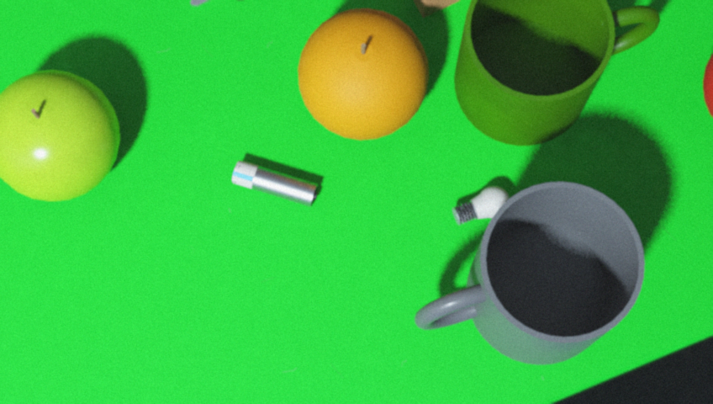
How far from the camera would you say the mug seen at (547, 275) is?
It's about 73.0cm away.
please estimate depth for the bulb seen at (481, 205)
Roughly 72.8cm.
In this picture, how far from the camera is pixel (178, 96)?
76.3cm from the camera.
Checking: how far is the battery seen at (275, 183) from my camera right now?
The battery seen at (275, 183) sits about 73.4cm away.
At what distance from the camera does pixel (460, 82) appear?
Looks like 73.4cm.
